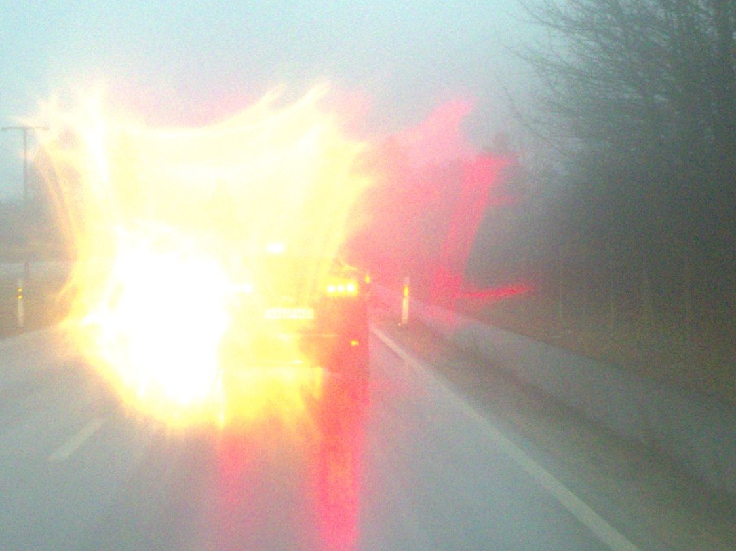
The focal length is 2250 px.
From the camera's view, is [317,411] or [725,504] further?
[317,411]

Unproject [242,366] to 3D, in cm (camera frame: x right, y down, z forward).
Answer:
(-131, 95, 2344)

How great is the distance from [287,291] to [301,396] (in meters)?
1.15

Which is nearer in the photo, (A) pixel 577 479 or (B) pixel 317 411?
(A) pixel 577 479

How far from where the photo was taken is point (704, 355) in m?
35.1

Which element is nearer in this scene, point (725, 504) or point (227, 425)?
point (725, 504)

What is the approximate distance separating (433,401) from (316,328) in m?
1.44

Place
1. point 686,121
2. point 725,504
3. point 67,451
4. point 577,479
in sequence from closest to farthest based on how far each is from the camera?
point 725,504 < point 577,479 < point 67,451 < point 686,121

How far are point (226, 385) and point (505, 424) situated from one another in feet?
14.1

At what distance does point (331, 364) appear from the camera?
23.4 meters

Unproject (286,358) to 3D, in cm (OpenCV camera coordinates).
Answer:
(-85, 86, 2343)

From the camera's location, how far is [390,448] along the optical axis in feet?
77.2

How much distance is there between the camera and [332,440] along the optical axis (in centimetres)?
2348

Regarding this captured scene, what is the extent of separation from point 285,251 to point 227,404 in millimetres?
1693

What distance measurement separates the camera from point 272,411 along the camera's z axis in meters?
23.3

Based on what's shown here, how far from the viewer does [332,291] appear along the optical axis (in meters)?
23.4

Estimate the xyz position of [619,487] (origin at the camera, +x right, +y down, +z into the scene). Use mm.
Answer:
(1741, 1460, 15574)

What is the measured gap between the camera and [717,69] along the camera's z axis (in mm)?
38069

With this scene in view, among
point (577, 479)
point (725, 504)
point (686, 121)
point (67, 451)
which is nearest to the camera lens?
point (725, 504)

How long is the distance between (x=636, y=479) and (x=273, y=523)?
7949mm

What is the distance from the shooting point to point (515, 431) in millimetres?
18999

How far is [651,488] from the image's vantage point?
15572 millimetres

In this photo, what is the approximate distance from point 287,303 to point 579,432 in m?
3.99
